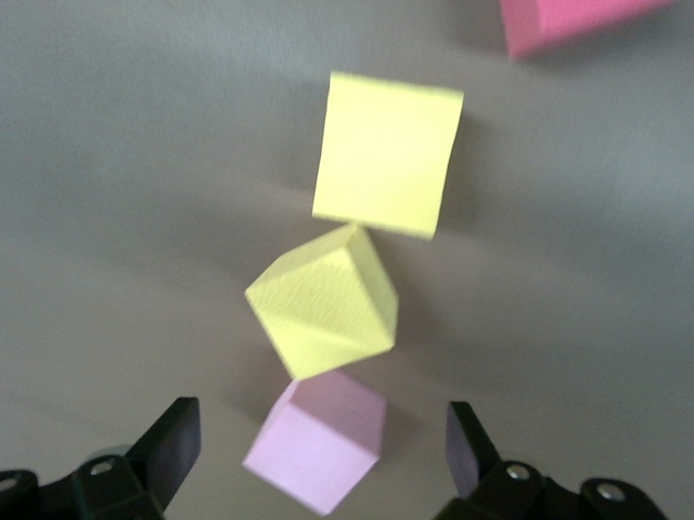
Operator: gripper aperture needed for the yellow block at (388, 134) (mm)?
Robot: about 58 mm
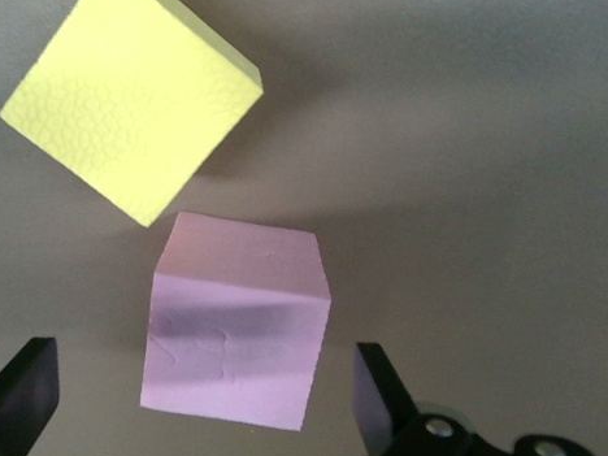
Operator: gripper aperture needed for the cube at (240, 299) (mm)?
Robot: about 62 mm
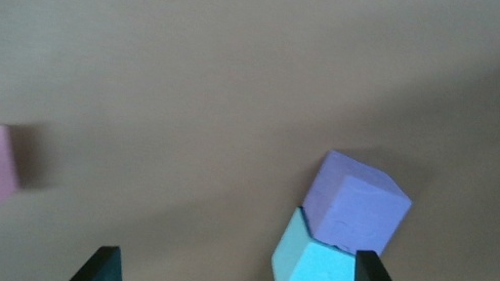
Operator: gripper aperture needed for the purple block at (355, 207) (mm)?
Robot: about 78 mm
